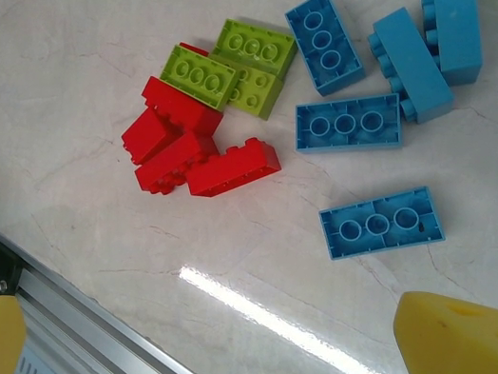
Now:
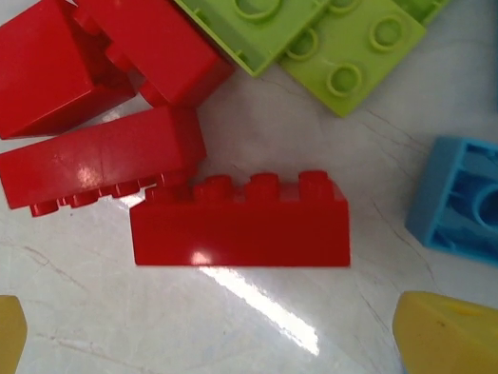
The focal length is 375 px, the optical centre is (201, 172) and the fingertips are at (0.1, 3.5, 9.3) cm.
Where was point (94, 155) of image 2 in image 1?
[169, 158]
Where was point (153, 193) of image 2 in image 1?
[192, 165]
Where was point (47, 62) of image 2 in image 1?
[149, 129]
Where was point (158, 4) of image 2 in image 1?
[182, 97]
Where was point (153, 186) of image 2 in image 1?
[192, 162]
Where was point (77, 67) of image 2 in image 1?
[160, 127]
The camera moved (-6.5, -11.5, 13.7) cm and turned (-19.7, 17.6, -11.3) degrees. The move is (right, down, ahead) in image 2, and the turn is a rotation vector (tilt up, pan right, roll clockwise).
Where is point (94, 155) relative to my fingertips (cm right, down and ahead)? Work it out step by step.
In image 1: (169, 158)
Lens distortion: small
With the camera's turn undone = (169, 158) rotated by (19.7, -17.6, 11.3) degrees = (56, -5)
Disparity in y = -5 - 155 = -160 px
Pixels from centre = -5 - 172 = -177 px
Depth = (focal length * move down - pixels from centre * move ahead) / disparity = (375 * (-11.5) - (-177) * 13.7) / (-160) = (-4312.5 - (-2424.9)) / (-160) = -1887.6 / (-160) = 11.8 cm
Right of the camera = (x - centre x) * depth / focal length = (94 - 201) * 11.8 / 375 = -3.4 cm
Down from the camera = (y - centre y) * depth / focal length = (155 - 172) * 11.8 / 375 = -0.5 cm
From the fingertips = (right, down, depth) - fingertips = (-3.4, -0.5, 11.8) - (0.1, 3.5, 9.3) = (-3.5, -4.0, 2.5) cm
Between the fingers? no
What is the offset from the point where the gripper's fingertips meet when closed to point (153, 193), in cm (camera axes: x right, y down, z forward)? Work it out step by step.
In image 1: (192, 165)
Lens distortion: small
With the camera's turn undone = (192, 165) rotated by (19.7, -17.6, 11.3) degrees = (82, 11)
Disparity in y = 11 - 193 = -182 px
Pixels from centre = 11 - 172 = -161 px
Depth = (focal length * move down - pixels from centre * move ahead) / disparity = (375 * (-11.5) - (-161) * 13.7) / (-182) = (-4312.5 - (-2205.7)) / (-182) = -2106.8 / (-182) = 11.6 cm
Right of the camera = (x - centre x) * depth / focal length = (153 - 201) * 11.6 / 375 = -1.5 cm
Down from the camera = (y - centre y) * depth / focal length = (193 - 172) * 11.6 / 375 = 0.6 cm
From the fingertips = (right, down, depth) - fingertips = (-1.5, 0.6, 11.6) - (0.1, 3.5, 9.3) = (-1.6, -2.9, 2.3) cm
Between the fingers? no
